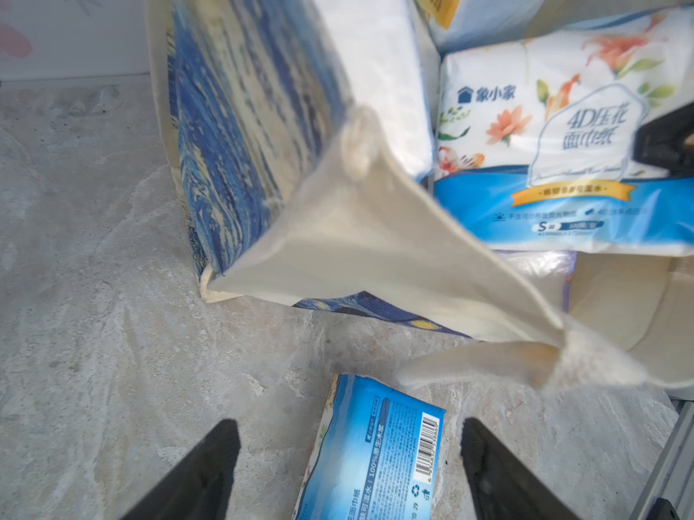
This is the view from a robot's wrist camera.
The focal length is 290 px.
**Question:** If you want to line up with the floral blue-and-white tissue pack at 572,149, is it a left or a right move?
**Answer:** Right, that's it.

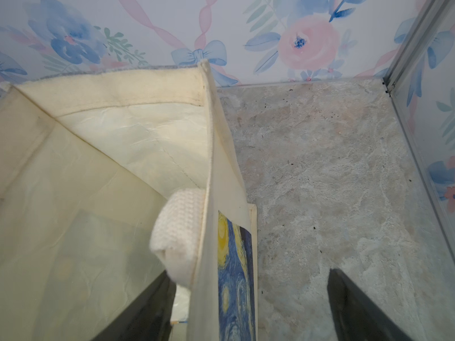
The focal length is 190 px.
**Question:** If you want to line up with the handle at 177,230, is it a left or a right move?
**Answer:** Left, that's it.

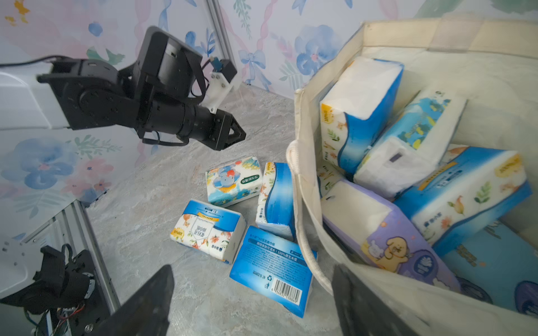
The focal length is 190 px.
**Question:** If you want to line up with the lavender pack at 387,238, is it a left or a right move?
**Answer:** Right, that's it.

